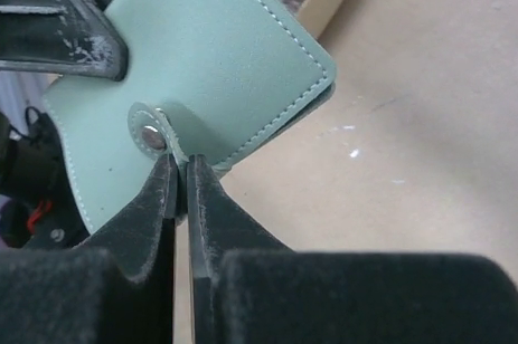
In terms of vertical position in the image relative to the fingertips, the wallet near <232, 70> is further up.
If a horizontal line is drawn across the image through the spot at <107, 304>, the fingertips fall above it.
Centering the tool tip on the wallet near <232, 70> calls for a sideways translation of 15 mm to the right.
